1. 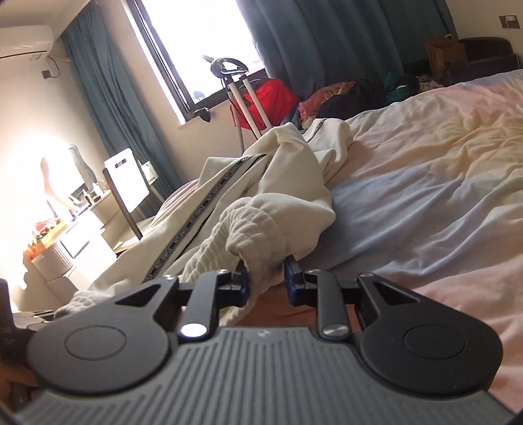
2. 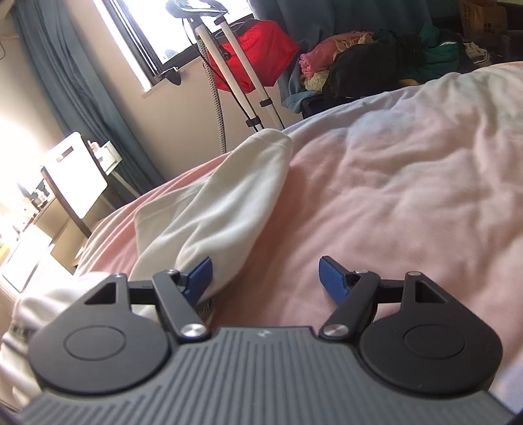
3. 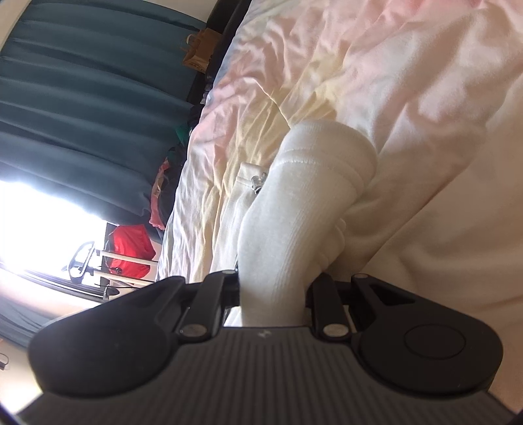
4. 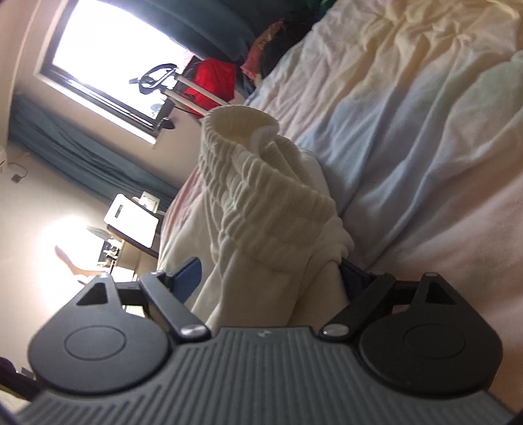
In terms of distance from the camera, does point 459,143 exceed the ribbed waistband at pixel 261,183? yep
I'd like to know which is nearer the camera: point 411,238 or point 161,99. point 411,238
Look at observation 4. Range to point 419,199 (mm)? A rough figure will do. about 156 mm
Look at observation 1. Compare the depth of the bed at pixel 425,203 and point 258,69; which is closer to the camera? the bed at pixel 425,203
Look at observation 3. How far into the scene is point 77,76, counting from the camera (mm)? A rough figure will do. about 1135 mm
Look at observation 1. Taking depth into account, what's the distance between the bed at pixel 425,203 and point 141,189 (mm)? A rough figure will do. about 1637 mm
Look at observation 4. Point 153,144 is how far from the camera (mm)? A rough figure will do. about 1805 mm
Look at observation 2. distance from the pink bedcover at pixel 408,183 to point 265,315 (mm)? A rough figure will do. about 163 mm
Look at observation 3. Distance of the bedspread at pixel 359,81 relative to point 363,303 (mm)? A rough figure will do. about 183 mm
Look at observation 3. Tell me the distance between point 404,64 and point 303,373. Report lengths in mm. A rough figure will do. about 189 mm
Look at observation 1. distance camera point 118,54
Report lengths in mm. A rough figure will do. about 1527 mm
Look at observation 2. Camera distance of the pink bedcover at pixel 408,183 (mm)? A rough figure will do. about 190 mm
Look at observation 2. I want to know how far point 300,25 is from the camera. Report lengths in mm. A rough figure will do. about 965 mm
